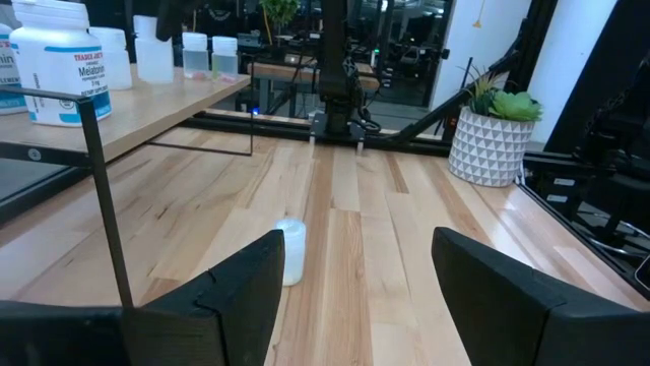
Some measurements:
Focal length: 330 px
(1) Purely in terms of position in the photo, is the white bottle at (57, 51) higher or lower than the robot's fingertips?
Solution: higher
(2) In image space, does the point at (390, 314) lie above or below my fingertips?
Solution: below
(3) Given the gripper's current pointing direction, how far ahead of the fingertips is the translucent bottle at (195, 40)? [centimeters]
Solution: 36.7 cm
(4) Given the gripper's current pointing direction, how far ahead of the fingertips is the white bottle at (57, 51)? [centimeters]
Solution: 14.2 cm
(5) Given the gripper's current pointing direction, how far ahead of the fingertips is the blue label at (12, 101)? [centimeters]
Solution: 15.5 cm
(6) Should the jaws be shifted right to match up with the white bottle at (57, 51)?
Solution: no
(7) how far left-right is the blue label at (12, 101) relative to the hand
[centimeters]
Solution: left 24.9 cm
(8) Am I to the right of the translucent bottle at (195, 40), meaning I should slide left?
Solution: yes
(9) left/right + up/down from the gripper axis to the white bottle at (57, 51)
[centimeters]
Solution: left 19.5 cm / up 6.6 cm
